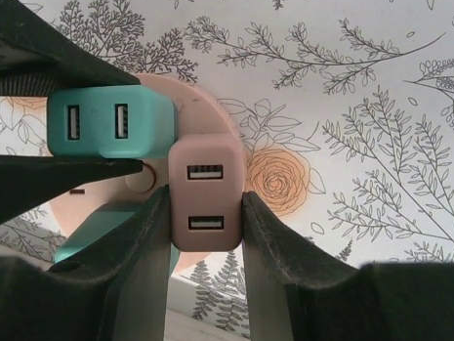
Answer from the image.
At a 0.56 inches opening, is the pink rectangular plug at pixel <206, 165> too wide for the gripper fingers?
yes
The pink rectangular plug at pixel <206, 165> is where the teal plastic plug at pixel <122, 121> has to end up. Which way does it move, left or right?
right
